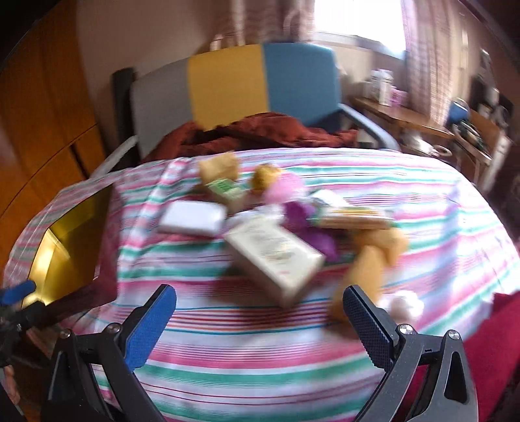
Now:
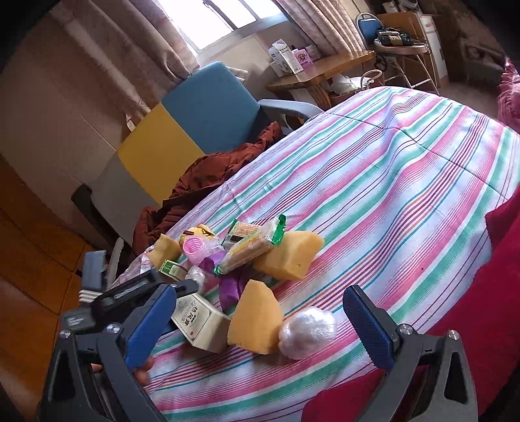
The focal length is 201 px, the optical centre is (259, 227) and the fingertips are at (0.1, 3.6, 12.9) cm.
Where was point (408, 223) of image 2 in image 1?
[453, 270]
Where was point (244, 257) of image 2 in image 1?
[354, 224]
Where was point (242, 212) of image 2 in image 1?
[325, 183]
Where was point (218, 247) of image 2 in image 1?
[307, 199]
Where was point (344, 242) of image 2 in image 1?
[414, 257]
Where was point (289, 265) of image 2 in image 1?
[396, 250]
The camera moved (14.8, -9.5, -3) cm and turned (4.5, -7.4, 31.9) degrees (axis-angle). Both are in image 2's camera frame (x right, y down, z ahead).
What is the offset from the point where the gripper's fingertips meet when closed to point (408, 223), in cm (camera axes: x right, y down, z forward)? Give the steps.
In image 1: (453, 270)
Lens distortion: too large to triangulate
Depth ≈ 18.1 cm
Right of the camera ≈ 16.9 cm
Down from the camera ≈ -0.4 cm
Offset = (right, down, depth) - fingertips = (16.9, -0.4, 18.1) - (0.1, 3.6, 12.9) = (16.8, -4.0, 5.2) cm
Would closing now pinch that exact spot? no
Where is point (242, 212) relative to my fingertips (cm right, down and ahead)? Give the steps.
In image 1: (325, 183)
Lens distortion: small
Corrected for the turn = (325, 183) rotated by (-4.5, 7.4, -31.9) degrees = (322, 161)
Shift in x = 322 - 242 = 80 px
Pixels from centre = 322 - 259 = 63 px
Depth = (focal length · move right - pixels from centre · move ahead) / shift = (201 · 14.8 - 63 · (-3)) / 80 = (2974.8 - (-189)) / 80 = 3163.8 / 80 = 39.5 cm
Right of the camera ≈ -3.2 cm
Down from the camera ≈ -3.0 cm
Offset = (right, down, depth) - fingertips = (-3.2, -3.0, 39.5) - (0.1, 3.6, 12.9) = (-3.3, -6.6, 26.6) cm
Would closing now pinch that exact spot? no
